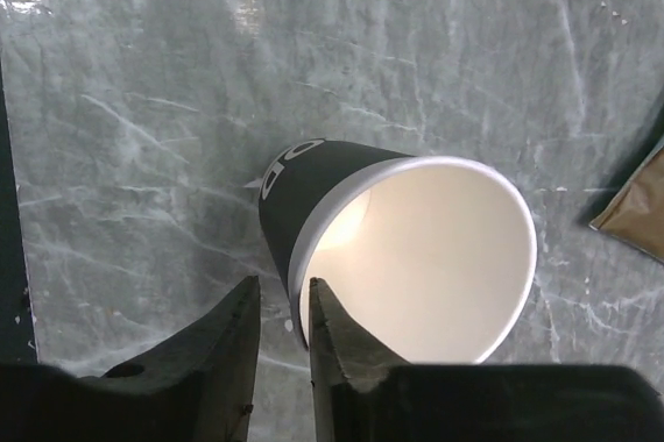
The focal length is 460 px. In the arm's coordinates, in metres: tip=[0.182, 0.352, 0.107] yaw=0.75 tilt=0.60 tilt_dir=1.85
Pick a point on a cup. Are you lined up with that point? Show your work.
Cup: pixel (422, 244)
Going straight down, the gripper lands at: (283, 288)
Gap right in the image: about 0.068 m
Gap up in the image: about -0.003 m
Image right, in the arm's axes = (cos(yaw), sin(yaw)) = (cos(0.75), sin(0.75)) = (0.732, 0.682)
Image up, in the arm's axes = (-sin(yaw), cos(yaw)) = (-0.682, 0.732)
Move = gap right * image right + gap up * image up = 0.068 * (0.732, 0.682) + (-0.003) * (-0.682, 0.732) = (0.052, 0.044) m
New position = tip + move = (0.182, 0.352) + (0.052, 0.044) = (0.234, 0.396) m
Distance to move = sqrt(0.052^2 + 0.044^2) = 0.068 m
Lined up (within 0.02 m)? 0.068 >= 0.02, so no
